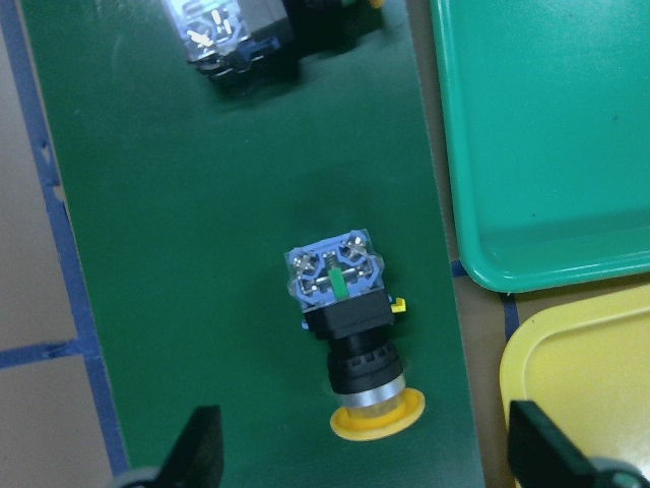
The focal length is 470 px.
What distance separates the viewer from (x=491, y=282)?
25.4cm

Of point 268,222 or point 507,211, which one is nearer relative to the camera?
point 268,222

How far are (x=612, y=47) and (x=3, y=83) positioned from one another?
0.339 metres

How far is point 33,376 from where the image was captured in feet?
0.838

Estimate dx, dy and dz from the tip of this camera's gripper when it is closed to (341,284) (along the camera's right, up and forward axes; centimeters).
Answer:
(-0.6, 4.3, 1.7)

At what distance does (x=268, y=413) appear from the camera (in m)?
0.199

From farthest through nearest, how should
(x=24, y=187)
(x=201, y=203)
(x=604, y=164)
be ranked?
1. (x=604, y=164)
2. (x=24, y=187)
3. (x=201, y=203)

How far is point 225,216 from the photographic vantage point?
0.192 meters

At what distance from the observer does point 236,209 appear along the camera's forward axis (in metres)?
0.192

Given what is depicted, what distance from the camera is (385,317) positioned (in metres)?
0.178

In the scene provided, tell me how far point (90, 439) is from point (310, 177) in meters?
0.196

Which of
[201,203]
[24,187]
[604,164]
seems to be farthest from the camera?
[604,164]

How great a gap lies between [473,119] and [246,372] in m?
0.186

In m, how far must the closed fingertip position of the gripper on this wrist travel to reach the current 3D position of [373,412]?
0.024

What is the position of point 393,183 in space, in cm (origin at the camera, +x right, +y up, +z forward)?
(2.8, 2.5, 19.8)

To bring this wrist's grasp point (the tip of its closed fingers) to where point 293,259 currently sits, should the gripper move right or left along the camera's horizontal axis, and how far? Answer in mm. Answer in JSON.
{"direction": "left", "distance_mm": 25}

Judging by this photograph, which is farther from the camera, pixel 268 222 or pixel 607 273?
pixel 607 273

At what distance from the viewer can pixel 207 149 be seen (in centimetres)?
18.9

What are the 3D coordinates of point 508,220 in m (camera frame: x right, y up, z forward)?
(0.106, 0.014, 0.276)

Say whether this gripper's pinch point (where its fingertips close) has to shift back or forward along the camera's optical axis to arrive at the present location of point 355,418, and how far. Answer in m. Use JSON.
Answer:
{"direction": "forward", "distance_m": 0.025}

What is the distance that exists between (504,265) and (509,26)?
0.445 ft

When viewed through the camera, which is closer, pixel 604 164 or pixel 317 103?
pixel 317 103

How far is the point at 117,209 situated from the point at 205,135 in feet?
0.149

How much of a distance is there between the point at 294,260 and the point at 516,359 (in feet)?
0.468

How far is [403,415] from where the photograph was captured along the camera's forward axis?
0.186 meters

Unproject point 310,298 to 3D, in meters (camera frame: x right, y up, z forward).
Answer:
(-0.006, -0.021, 0.180)

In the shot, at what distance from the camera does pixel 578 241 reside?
0.908 ft
